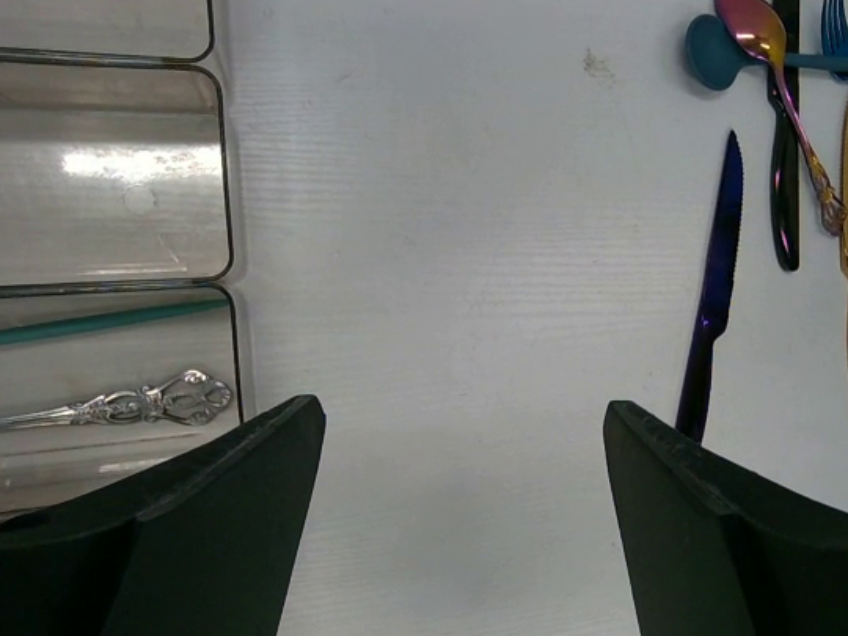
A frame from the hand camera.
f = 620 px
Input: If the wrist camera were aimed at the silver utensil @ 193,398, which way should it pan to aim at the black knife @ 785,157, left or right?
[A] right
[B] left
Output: A
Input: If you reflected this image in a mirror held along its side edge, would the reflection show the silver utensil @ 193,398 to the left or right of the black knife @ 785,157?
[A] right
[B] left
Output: A
